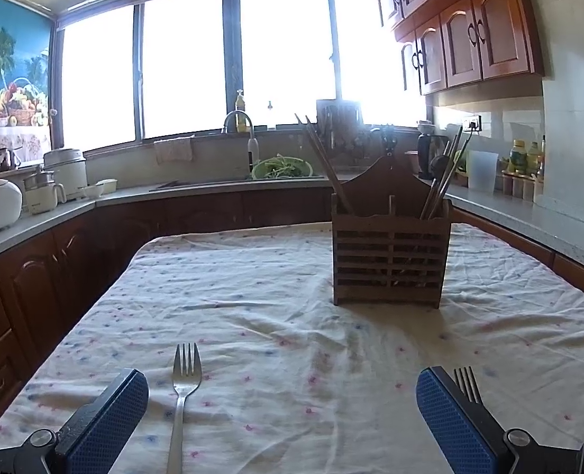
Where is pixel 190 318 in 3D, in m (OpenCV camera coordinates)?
(-0.124, 0.098, 0.376)

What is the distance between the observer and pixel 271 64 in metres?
1.927

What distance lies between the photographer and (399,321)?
0.357m

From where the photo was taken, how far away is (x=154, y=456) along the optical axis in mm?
177

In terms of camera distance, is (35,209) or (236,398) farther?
(35,209)

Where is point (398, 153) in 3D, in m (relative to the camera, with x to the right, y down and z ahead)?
(0.619, -0.497, 1.798)

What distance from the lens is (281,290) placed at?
0.446 meters

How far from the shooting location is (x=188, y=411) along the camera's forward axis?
224 mm

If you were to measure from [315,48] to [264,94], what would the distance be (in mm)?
480

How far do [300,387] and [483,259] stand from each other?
0.468 m

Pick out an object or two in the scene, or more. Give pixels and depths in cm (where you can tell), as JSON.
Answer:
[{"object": "wooden cutlery holder", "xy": [391, 257], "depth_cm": 38.0}, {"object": "wide window", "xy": [189, 66]}, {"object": "sink tap", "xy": [254, 146], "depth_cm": 173.9}, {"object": "cloth-covered table", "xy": [295, 351], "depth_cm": 30.8}]

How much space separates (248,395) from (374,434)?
10.9cm

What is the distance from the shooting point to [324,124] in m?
1.699

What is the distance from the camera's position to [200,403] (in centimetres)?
23.5

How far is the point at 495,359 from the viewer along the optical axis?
0.880ft

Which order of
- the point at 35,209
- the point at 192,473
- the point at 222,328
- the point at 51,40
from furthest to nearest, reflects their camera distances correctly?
the point at 51,40 → the point at 35,209 → the point at 222,328 → the point at 192,473

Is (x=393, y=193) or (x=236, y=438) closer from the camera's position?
(x=236, y=438)

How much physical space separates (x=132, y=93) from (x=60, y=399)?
7.212 feet
